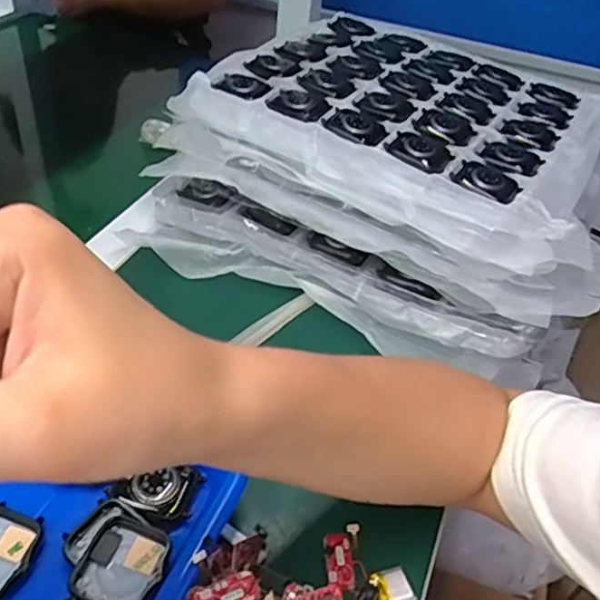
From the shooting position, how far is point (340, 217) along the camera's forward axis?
0.453 meters

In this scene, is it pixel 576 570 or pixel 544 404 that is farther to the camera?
pixel 544 404

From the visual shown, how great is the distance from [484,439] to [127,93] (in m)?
1.143

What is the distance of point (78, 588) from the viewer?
0.952 ft

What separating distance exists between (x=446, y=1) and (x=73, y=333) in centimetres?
112.3

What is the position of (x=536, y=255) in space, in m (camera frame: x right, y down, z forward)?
(0.156, -0.030, 0.407)

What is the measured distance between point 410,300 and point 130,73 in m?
0.972

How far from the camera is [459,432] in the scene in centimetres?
29.7

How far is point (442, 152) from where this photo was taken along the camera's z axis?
0.446 meters

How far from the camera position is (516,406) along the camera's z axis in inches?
12.53

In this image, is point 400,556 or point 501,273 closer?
point 400,556

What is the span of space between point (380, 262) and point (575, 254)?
0.136 meters

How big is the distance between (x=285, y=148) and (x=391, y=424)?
0.840ft

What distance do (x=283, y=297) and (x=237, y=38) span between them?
36.32 inches

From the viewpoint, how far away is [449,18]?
3.707ft

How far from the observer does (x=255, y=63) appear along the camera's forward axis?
53.4 cm

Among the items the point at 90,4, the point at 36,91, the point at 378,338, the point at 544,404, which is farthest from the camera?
the point at 90,4

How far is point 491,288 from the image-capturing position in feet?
1.399

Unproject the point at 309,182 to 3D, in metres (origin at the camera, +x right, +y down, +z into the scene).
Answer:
(0.007, -0.086, 0.452)

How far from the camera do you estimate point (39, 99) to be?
92.1cm

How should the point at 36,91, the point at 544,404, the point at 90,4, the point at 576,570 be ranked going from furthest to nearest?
the point at 90,4, the point at 36,91, the point at 544,404, the point at 576,570

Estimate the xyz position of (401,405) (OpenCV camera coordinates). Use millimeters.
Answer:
(45, 46, 273)

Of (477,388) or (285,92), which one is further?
(285,92)
